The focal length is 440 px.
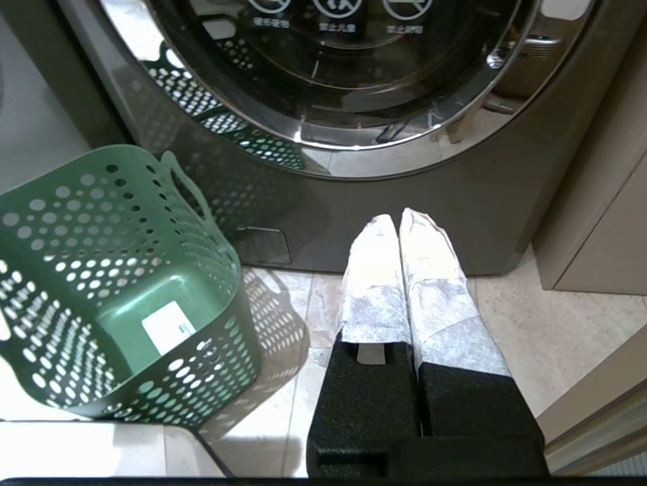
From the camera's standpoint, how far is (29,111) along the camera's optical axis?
67.2 cm

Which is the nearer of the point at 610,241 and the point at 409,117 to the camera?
the point at 409,117

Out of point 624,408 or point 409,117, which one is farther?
point 409,117

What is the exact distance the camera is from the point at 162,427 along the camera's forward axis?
1.764 ft

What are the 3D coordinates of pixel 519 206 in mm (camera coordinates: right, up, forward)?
(315, 58, 676)

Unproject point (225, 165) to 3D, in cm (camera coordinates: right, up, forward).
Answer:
(-14.8, 11.9, 68.7)

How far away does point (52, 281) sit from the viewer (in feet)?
2.52

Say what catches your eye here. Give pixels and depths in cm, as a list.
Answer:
- basket (63,223): 74.0 cm

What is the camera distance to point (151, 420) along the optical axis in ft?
1.93

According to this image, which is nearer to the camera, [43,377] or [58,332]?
[43,377]

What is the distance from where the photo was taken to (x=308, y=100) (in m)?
0.57

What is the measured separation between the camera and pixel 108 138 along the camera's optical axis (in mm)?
728

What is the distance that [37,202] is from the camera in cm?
69.7

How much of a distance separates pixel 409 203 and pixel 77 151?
53.7cm

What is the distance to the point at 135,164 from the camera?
0.73 m

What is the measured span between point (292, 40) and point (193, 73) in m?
0.13

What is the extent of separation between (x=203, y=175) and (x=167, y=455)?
0.41 m

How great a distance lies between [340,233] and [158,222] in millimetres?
332
